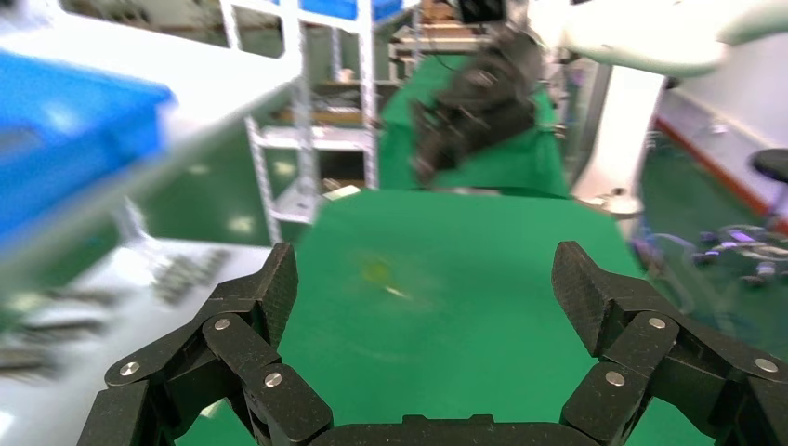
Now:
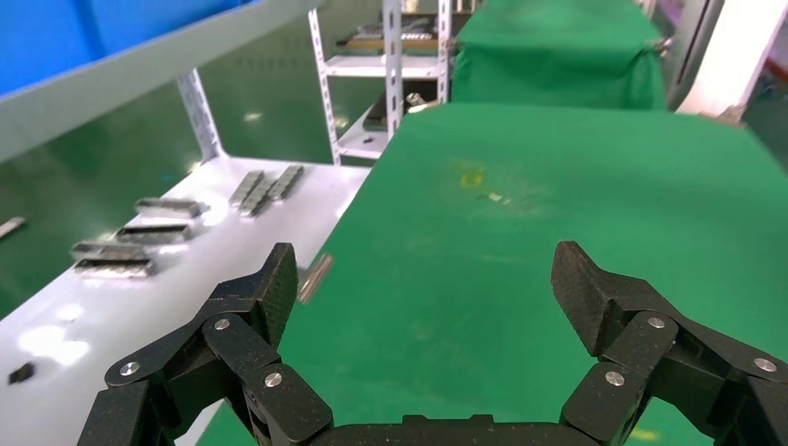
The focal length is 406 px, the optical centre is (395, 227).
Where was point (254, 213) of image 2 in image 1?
[172, 302]
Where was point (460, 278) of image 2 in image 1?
[355, 380]
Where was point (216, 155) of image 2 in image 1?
[135, 237]
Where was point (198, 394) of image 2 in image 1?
on the gripper
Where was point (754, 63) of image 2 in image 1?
[641, 140]
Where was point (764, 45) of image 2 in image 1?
[643, 123]
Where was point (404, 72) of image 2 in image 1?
[334, 145]
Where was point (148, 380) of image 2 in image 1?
on the gripper
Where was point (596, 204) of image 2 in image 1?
[483, 296]
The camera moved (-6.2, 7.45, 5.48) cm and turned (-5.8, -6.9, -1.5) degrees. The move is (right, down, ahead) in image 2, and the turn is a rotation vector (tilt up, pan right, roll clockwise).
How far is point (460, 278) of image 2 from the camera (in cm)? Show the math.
Match in image 1: (355, 380)
Lens distortion: small
Corrected for the turn = (355, 380) rotated by (5.8, 6.9, 1.5) degrees = (401, 334)
Shift in x = 401 - 460 = -59 px
Pixels from centre = 401 - 395 = 6 px
Depth = (focal length * move right - pixels from centre * move ahead) / shift = (406 * (-6.2) - 6 * 5.48) / (-59) = (-2517.2 - 32.88) / (-59) = -2550.08 / (-59) = 43.2 cm
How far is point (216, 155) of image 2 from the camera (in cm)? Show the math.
Match in image 1: (135, 237)
Lens distortion: small
Corrected for the turn = (135, 237) rotated by (5.8, 6.9, 1.5) degrees = (199, 191)
Shift in y = 191 - 155 = 36 px
Pixels from centre = 191 - 227 = -36 px
Depth = (focal length * move down - pixels from centre * move ahead) / shift = (406 * 7.45 - (-36) * 5.48) / 36 = (3024.7 - (-197.28)) / 36 = 3221.98 / 36 = 89.5 cm
